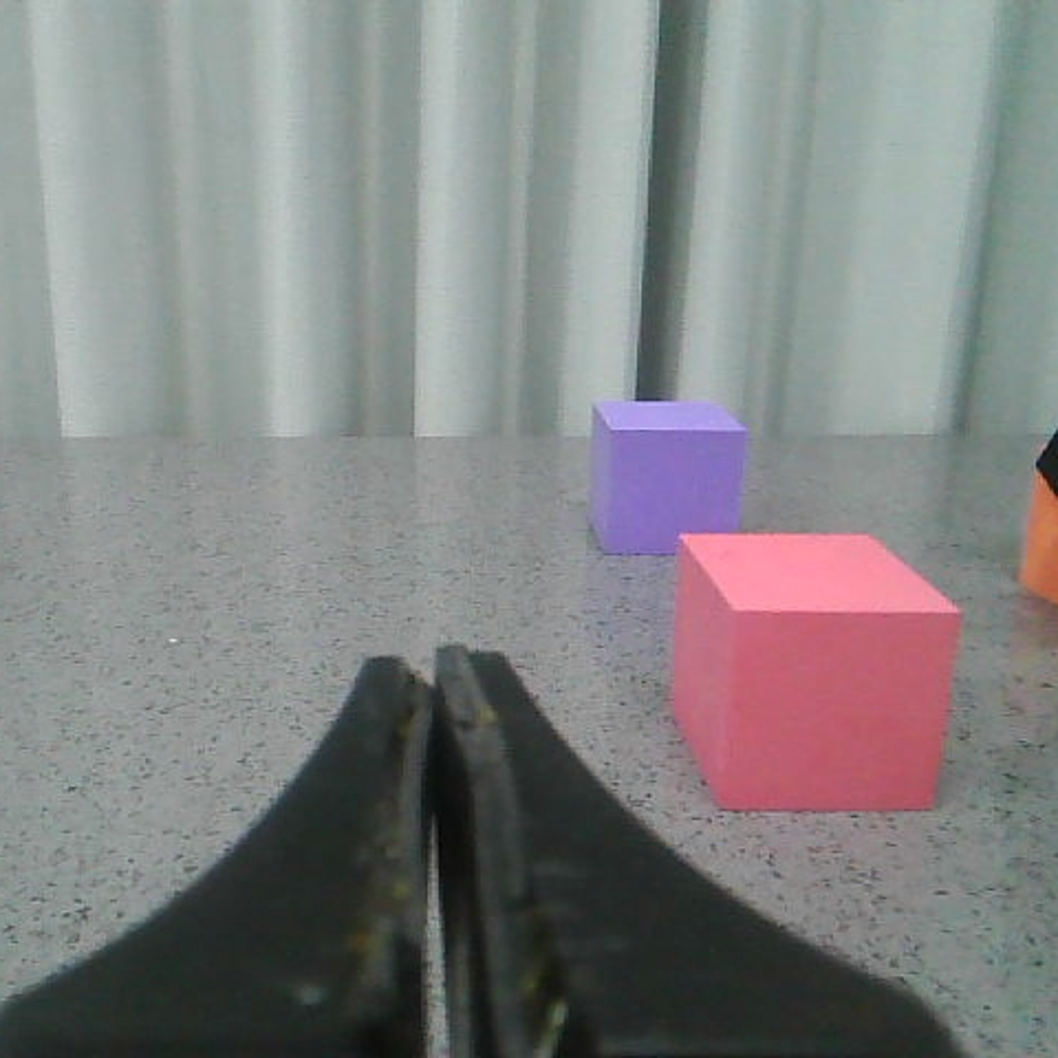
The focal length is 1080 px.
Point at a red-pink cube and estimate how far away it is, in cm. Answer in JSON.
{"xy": [812, 644], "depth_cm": 28.7}
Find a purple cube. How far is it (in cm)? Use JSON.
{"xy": [664, 457], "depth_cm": 48.1}
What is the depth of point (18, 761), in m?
0.324
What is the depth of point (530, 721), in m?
0.097
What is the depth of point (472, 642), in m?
0.404
